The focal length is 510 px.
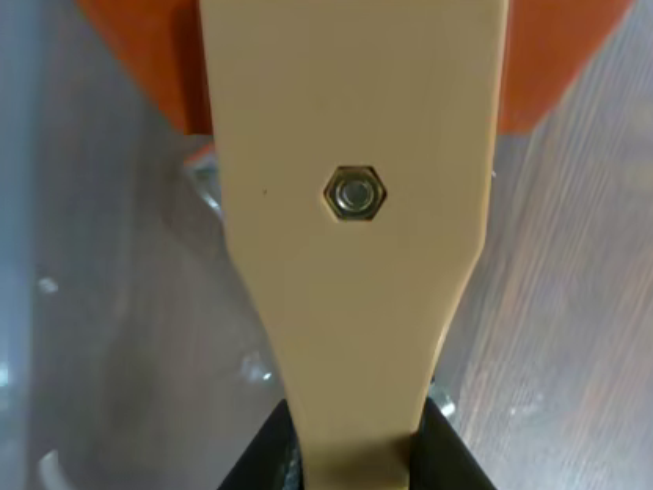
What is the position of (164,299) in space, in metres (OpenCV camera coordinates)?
(-0.057, 0.019, 0.183)

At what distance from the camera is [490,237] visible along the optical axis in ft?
0.571

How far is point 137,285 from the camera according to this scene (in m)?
0.182

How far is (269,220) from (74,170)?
13.3 cm

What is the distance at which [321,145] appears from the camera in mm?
61

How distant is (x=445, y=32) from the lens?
0.054 m

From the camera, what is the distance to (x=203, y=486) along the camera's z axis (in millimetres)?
204

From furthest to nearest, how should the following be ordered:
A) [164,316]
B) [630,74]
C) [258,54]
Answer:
[164,316]
[630,74]
[258,54]

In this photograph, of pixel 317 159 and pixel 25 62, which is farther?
pixel 25 62

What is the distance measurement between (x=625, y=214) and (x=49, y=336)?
0.684ft

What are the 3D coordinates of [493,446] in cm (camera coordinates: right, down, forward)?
(6.6, 7.9, 19.6)

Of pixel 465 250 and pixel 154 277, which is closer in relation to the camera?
pixel 465 250

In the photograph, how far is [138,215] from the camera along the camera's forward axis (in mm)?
176

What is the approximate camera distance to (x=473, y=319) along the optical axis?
7.16 inches

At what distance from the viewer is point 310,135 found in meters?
0.060

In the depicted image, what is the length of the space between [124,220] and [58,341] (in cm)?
5.3

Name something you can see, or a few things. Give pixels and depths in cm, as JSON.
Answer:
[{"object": "hex nut", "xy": [355, 195], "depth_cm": 6.4}]
